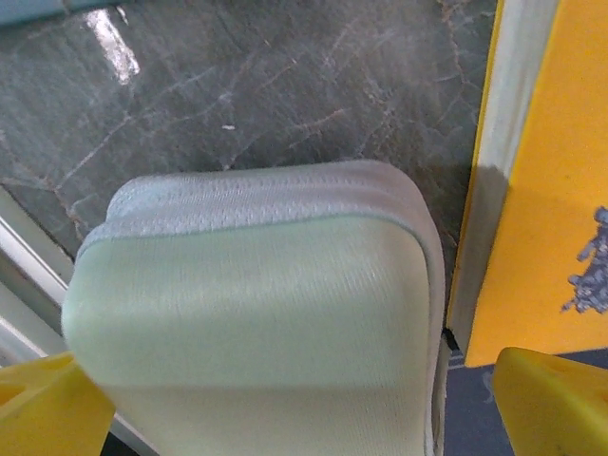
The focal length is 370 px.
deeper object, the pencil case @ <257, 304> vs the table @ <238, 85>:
table
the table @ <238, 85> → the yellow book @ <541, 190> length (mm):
76
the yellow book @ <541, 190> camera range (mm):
88
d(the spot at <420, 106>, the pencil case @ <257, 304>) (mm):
64
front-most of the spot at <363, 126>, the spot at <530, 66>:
spot at <530, 66>
